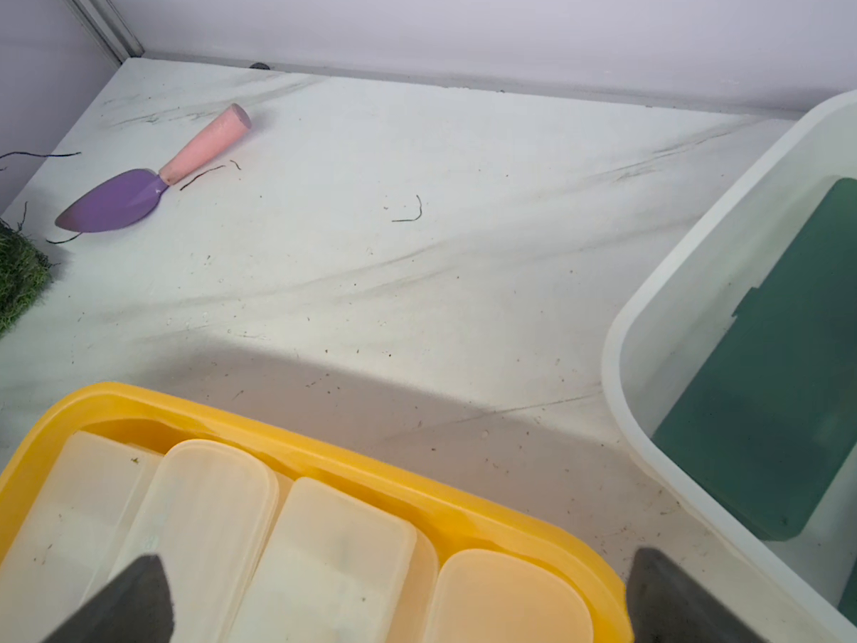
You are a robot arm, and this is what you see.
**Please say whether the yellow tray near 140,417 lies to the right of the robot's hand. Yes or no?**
no

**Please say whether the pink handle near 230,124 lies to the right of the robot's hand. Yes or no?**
no

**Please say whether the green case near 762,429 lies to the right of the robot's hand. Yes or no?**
yes

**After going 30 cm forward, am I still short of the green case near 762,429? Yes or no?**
no

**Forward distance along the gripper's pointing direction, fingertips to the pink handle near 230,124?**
approximately 40.6 cm

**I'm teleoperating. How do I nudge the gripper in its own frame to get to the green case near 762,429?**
right 18.3 cm / down 7.0 cm / forward 12.6 cm

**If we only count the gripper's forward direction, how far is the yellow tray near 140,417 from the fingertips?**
approximately 17.1 cm

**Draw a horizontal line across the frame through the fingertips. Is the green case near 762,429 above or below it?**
above

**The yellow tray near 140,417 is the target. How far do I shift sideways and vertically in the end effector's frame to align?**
left 15.5 cm / down 10.1 cm

